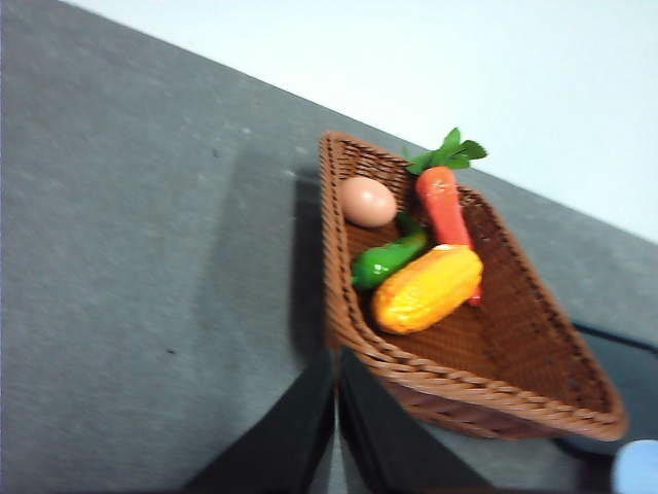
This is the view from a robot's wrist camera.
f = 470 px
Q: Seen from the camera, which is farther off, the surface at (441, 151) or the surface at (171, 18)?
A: Of the surface at (441, 151) and the surface at (171, 18), the one with the larger depth is the surface at (171, 18).
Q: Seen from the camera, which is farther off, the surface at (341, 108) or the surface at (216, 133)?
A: Of the surface at (341, 108) and the surface at (216, 133), the one with the larger depth is the surface at (341, 108).
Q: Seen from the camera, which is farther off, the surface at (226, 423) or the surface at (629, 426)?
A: Of the surface at (226, 423) and the surface at (629, 426), the one with the larger depth is the surface at (629, 426).
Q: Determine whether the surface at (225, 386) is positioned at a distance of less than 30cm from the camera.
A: Yes.
